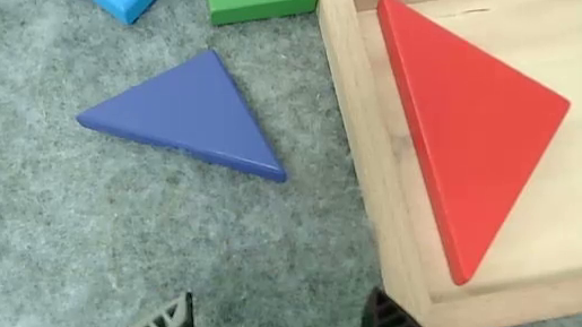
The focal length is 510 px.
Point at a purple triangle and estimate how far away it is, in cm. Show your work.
Position in the image: (189, 117)
Endpoints: (181, 150), (209, 49)
Size in the image = sqrt((209 - 181)**2 + (150 - 49)**2) = 105 px
Real size ~ 2.8 cm
Distance = focal length * real size / size in the image = 510 * 2.8 / 105 = 13.6 cm
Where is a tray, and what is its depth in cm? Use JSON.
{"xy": [392, 252], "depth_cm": 11.9}
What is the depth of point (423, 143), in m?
0.128
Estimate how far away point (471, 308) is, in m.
0.115
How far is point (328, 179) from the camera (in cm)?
12.8
